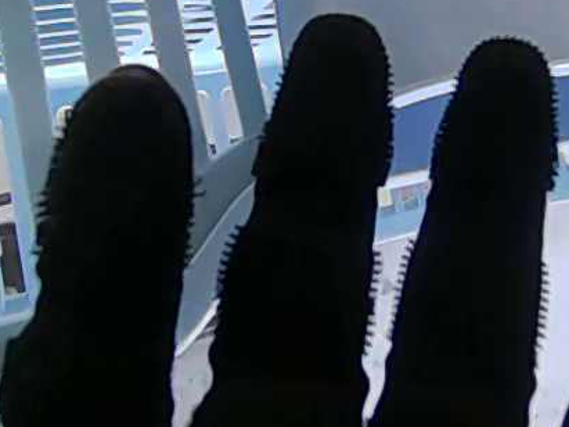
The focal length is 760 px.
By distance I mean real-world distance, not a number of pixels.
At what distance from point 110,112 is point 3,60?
14.6 centimetres

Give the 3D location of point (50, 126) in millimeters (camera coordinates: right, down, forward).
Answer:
(-63, -25, 220)

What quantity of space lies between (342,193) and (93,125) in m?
0.030

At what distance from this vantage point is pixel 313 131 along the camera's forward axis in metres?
0.095

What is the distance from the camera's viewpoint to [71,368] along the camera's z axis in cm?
8.7

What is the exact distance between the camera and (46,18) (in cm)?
22.5

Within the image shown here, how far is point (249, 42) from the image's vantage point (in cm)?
24.1

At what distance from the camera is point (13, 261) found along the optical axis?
222 millimetres

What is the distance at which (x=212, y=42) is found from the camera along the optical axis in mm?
243

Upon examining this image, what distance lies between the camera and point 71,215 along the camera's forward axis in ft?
0.290

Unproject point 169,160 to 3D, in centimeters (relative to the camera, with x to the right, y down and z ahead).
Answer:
(-1.3, -0.6, 9.1)

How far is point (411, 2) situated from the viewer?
0.610ft

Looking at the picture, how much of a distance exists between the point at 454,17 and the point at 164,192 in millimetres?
119

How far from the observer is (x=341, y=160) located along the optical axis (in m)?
0.095

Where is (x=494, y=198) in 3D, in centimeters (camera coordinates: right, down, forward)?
(2.8, -0.2, 9.8)
